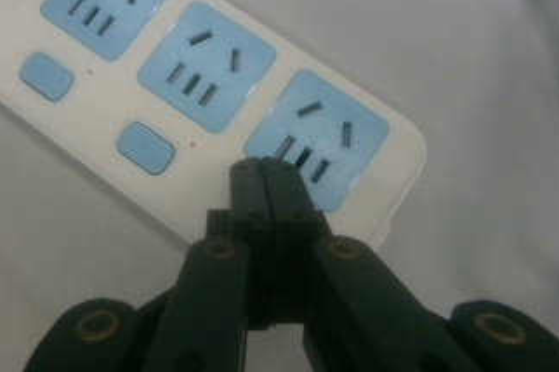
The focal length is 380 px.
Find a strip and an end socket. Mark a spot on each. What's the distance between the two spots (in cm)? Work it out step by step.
Strip: at (120, 66), depth ≈ 12.3 cm
End socket: at (316, 139), depth ≈ 11.7 cm
Gap in the image plane ≈ 6.7 cm
Depth gap = 12.3 - 11.7 = 0.6 cm
Total distance = sqrt(gap in the image plane^2 + depth gap^2) = sqrt(6.7^2 + 0.6^2) = 6.7 cm
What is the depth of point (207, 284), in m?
0.062
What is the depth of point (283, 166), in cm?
11.1
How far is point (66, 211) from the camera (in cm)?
14.7
